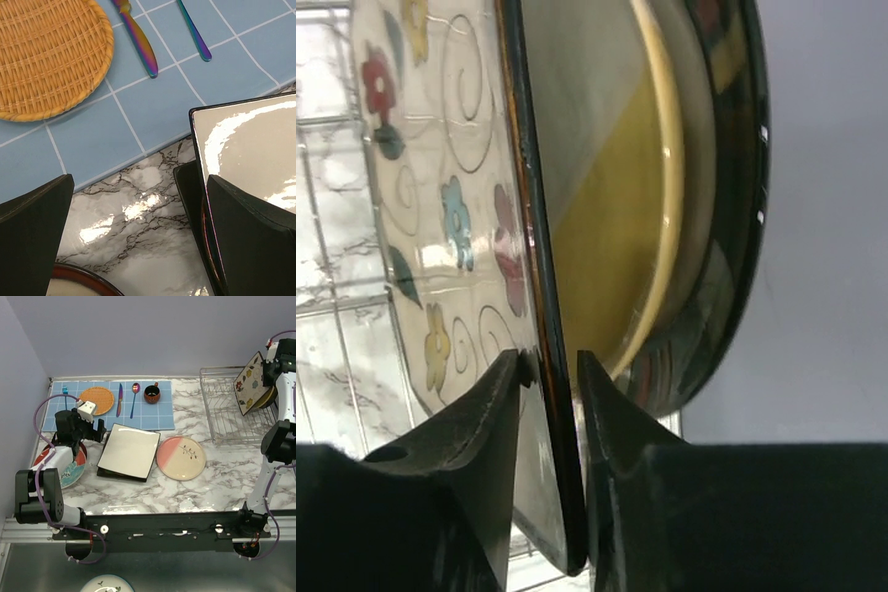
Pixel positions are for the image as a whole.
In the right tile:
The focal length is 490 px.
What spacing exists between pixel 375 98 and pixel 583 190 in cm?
13.5

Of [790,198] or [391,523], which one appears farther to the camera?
[790,198]

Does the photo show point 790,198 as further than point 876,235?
Yes

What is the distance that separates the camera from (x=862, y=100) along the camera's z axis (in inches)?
8.64

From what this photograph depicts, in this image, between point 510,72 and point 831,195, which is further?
point 831,195

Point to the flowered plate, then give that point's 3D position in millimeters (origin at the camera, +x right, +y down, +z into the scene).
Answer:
(437, 222), at (-64, -30, 196)

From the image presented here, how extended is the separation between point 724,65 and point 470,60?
0.072 m

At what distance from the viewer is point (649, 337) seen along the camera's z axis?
16.8 centimetres

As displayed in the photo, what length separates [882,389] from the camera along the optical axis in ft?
0.742

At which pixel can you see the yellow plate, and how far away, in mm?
(621, 222), 154 mm

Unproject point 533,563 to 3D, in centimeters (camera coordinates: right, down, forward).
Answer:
(-4.5, 20.3, 36.3)

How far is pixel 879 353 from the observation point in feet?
0.742

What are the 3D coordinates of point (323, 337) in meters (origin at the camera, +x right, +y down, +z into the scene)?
(-0.174, 0.027, 0.304)

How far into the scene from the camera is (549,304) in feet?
0.380

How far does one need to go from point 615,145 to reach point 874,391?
176mm

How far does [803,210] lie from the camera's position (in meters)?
0.262

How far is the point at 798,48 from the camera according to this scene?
25.2 centimetres

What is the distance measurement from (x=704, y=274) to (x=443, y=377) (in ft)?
0.457

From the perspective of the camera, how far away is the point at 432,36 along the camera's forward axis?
6.37 inches
